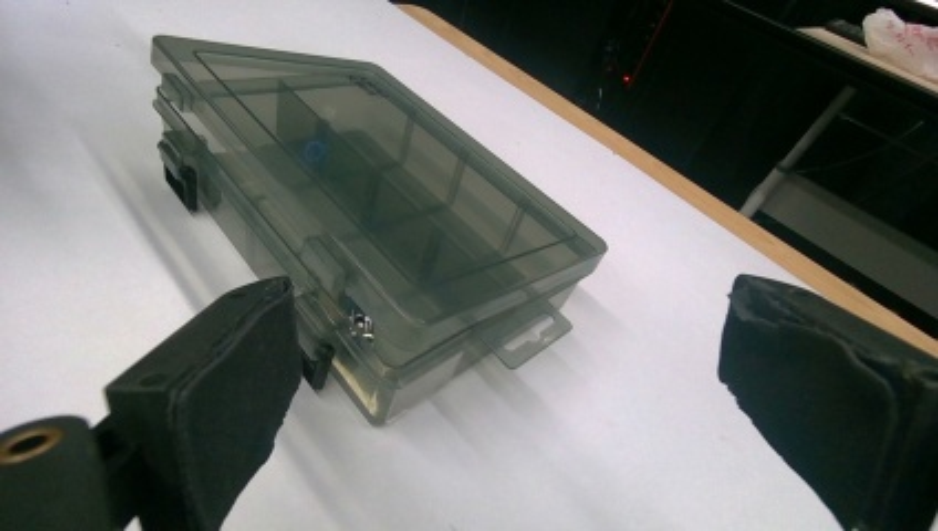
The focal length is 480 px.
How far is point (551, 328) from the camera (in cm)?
20.0
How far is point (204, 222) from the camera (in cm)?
23.4
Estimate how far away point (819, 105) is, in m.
1.347
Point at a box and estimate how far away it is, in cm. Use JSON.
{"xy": [363, 204], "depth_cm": 25.2}
